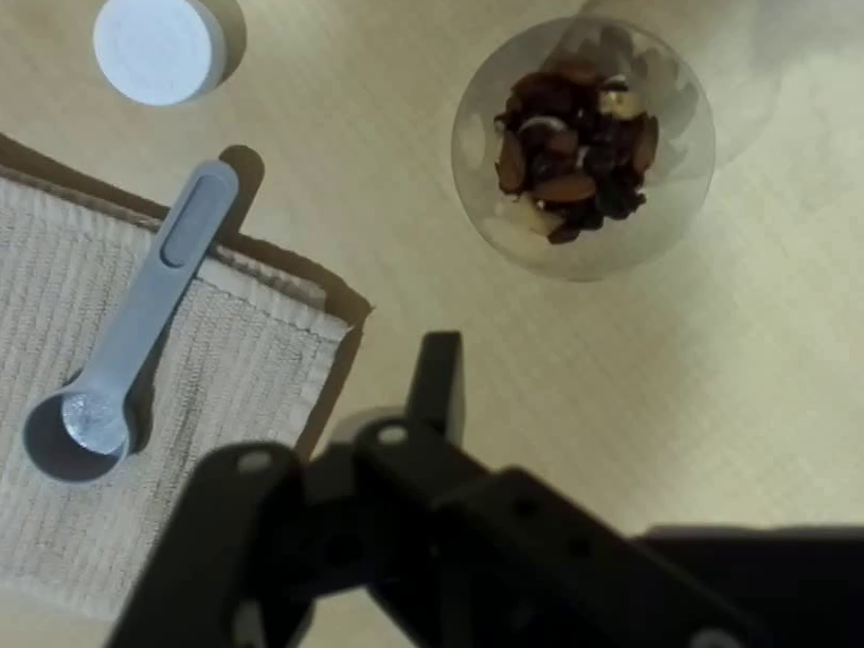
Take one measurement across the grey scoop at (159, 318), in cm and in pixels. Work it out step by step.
Physical span ~ 13.0 cm
Edges: (52, 477), (222, 226)
Span in the image = sqrt((222 - 52)**2 + (477 - 226)**2) = 303 px
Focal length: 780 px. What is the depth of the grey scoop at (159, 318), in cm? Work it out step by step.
Distance = focal length * physical span / span in the image = 780 * 13.0 / 303 = 33.5 cm
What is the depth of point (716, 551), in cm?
9.3
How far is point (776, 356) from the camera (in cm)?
35.9
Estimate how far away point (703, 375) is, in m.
0.360
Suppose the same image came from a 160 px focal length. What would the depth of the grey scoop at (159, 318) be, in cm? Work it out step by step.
Distance = focal length * physical span / span in the image = 160 * 13.0 / 303 = 6.9 cm
